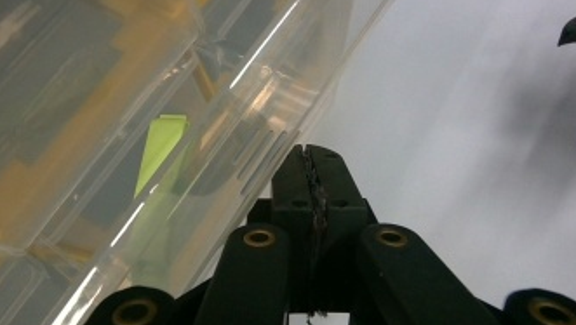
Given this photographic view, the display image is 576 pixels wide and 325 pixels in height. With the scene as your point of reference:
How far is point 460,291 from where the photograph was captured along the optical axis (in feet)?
0.202

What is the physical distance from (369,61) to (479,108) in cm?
11.7

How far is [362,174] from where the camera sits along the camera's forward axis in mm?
361

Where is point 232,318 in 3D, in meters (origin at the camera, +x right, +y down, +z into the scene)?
(-0.008, 0.023, 0.054)

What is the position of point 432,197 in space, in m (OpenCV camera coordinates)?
(0.131, 0.032, 0.350)

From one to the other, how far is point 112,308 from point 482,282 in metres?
0.335

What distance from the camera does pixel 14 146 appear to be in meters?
0.149

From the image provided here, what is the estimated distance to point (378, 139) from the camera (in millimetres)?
372

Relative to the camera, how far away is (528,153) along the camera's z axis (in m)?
0.359

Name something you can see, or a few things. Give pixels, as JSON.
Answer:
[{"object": "yellow-green slip", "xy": [160, 153]}]

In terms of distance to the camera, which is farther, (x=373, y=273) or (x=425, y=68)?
(x=425, y=68)

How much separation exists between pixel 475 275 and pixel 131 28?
31.9cm

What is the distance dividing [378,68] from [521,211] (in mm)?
189

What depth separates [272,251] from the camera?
0.071 metres

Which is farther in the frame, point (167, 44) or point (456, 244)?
point (456, 244)

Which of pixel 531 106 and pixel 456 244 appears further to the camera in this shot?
pixel 531 106

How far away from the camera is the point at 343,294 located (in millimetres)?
85

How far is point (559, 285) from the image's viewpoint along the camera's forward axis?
31.9 cm
